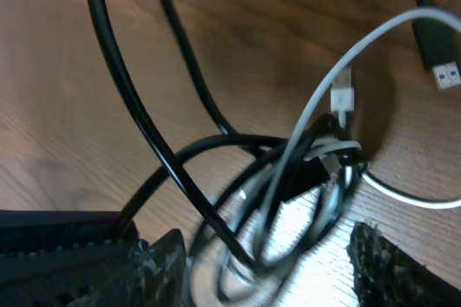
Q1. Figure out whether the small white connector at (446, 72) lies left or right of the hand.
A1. right

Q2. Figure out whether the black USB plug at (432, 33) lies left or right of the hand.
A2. right

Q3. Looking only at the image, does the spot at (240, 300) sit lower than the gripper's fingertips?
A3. yes

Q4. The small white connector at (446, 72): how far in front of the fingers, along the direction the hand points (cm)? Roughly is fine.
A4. ~8 cm

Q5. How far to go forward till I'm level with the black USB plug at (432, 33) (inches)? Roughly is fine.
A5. ~4 in

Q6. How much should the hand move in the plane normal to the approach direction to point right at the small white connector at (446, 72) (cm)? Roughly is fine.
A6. right 10 cm, up 5 cm

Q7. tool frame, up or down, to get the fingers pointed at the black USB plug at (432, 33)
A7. up

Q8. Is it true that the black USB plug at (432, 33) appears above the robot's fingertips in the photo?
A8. yes

